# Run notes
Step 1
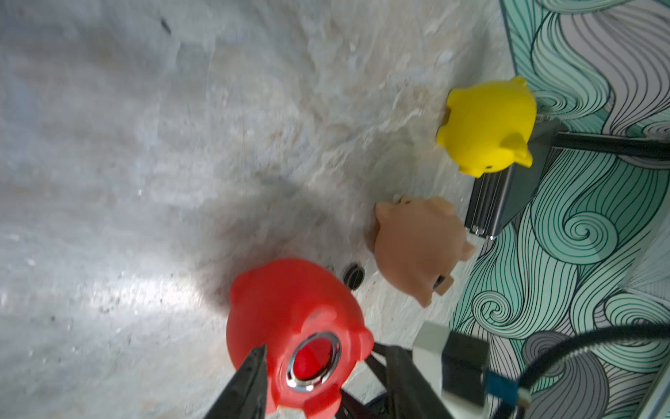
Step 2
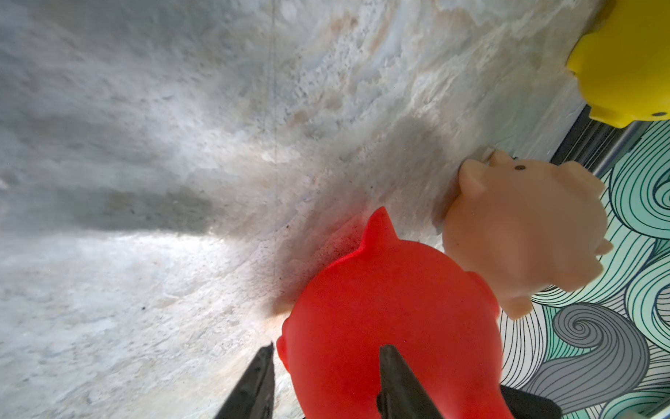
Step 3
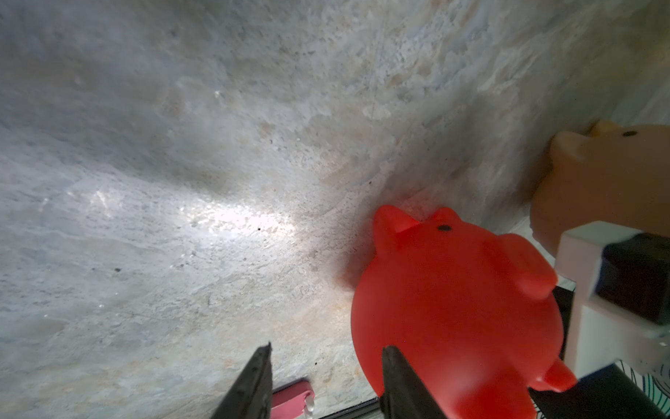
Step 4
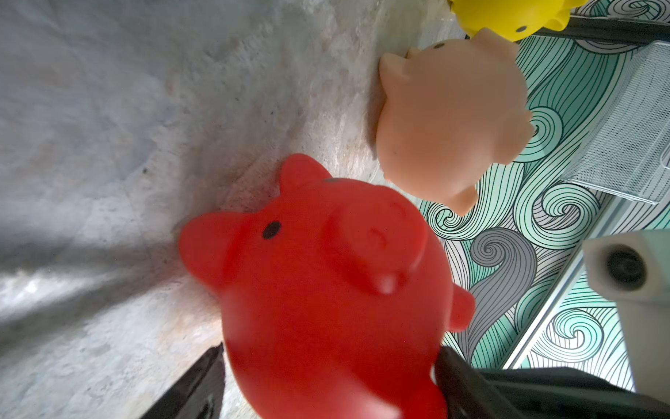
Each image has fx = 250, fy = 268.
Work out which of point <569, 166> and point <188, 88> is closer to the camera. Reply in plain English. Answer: Point <188, 88> is in front.
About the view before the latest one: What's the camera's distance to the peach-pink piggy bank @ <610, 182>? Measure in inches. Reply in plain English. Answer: That's 7.0 inches.
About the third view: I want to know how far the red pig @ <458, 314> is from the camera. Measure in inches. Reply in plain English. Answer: Looks like 4.4 inches.
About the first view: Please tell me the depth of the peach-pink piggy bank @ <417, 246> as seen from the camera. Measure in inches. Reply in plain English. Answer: Its depth is about 11.0 inches.
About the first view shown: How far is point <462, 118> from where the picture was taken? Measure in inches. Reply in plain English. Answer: Roughly 13.4 inches from the viewpoint.
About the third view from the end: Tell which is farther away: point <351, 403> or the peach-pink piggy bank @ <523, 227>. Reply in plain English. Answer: The peach-pink piggy bank @ <523, 227>, it's more distant.
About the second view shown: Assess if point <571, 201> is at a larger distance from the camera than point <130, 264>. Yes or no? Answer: yes
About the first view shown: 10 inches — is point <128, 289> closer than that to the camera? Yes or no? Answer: yes
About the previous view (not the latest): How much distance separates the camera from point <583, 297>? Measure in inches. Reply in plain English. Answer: Maybe 5.7 inches.
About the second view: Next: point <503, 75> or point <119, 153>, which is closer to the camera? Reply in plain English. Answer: Point <119, 153> is closer to the camera.
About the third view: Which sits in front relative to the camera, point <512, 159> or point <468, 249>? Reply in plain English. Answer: Point <468, 249> is closer.
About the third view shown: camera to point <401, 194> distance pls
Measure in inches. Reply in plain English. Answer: 6.4 inches or so.
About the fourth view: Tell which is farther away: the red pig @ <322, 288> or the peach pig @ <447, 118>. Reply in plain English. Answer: The peach pig is deeper.
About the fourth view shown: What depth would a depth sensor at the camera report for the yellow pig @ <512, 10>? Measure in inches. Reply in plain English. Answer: Depth: 8.9 inches.
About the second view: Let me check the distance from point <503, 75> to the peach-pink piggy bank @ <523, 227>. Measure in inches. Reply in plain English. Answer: Approximately 4.1 inches.
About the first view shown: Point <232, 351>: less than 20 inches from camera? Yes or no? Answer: yes
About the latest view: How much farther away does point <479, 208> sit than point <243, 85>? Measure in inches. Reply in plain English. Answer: Estimated 26.0 inches.
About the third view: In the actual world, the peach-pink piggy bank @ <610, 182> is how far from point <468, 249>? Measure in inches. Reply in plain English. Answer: About 5.4 inches.
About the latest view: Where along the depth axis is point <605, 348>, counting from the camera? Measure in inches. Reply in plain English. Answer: It's roughly 26.0 inches from the lens.
